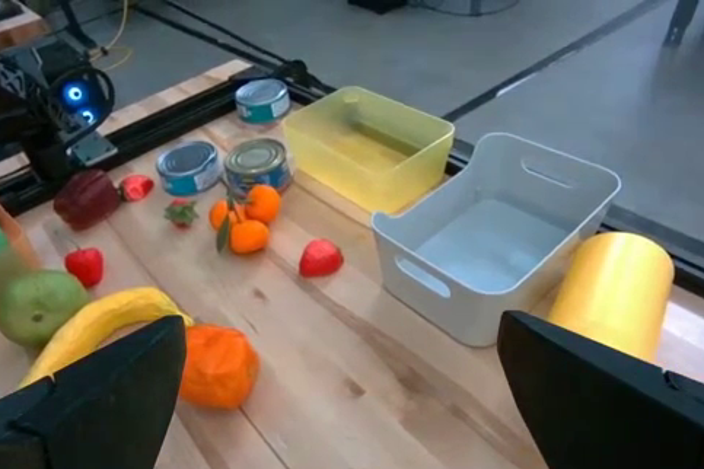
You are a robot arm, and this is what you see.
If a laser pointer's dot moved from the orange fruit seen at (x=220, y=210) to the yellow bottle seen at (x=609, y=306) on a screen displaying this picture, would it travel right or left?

right

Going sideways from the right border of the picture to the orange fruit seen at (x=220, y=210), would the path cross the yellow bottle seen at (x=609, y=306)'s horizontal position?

yes

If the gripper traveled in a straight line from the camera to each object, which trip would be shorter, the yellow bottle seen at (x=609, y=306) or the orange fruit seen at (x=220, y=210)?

the yellow bottle

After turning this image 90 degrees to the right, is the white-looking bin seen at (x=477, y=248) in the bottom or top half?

bottom

